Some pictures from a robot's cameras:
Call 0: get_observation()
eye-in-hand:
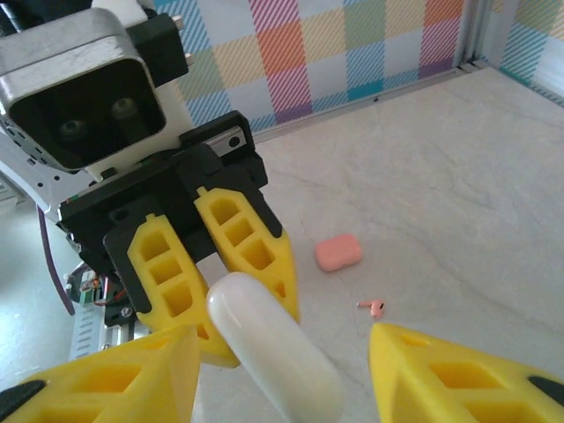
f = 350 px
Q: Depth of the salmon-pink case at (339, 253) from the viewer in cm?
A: 45.4 cm.
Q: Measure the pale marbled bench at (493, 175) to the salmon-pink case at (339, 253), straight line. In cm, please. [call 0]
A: 27.4 cm.
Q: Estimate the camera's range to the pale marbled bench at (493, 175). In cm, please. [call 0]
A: 51.7 cm.
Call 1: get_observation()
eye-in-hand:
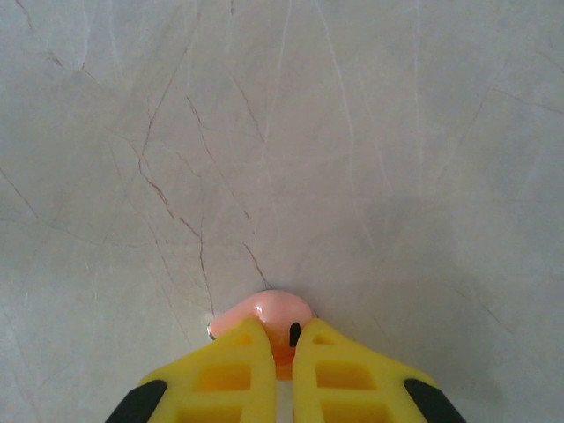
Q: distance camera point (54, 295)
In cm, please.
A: 12.6 cm.
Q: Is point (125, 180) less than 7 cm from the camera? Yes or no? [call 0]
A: No.
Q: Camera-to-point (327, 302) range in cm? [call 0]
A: 43.3 cm.
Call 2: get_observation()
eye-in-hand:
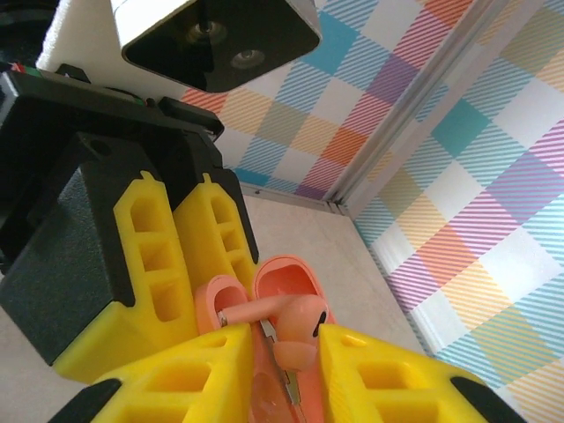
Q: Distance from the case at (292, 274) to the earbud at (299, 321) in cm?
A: 1.9 cm.
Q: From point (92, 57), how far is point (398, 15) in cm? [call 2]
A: 65.9 cm.
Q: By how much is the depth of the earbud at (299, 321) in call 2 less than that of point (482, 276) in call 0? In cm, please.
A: 31.6 cm.
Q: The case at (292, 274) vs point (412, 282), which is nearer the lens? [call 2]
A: The case at (292, 274).
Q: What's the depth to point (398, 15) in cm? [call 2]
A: 61.6 cm.
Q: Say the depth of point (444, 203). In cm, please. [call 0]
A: 50.0 cm.
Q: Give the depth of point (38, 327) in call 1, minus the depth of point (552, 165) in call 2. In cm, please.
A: -39.8 cm.
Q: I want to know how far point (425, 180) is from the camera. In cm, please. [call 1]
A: 9.1 cm.
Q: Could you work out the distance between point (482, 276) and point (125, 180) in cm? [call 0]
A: 42.1 cm.
